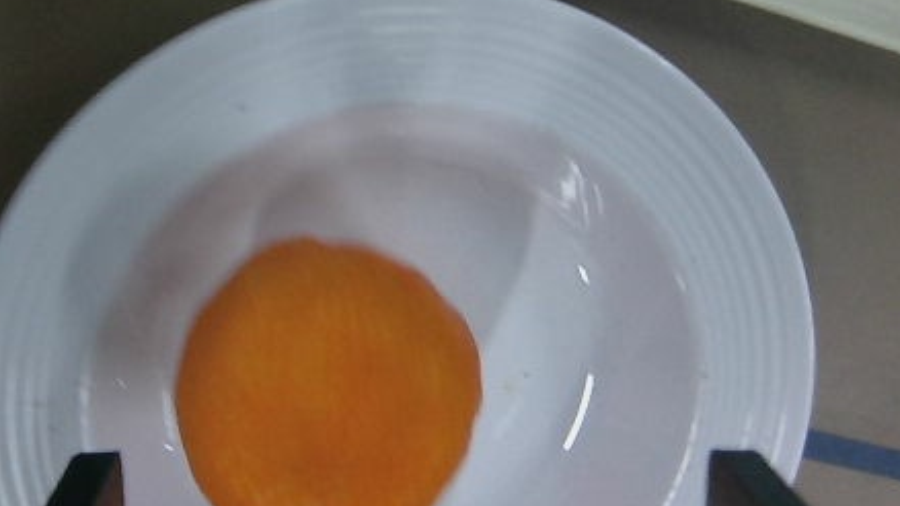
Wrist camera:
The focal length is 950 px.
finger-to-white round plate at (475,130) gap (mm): 112
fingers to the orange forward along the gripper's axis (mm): 66
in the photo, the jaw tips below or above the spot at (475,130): below
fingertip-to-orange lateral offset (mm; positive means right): -11
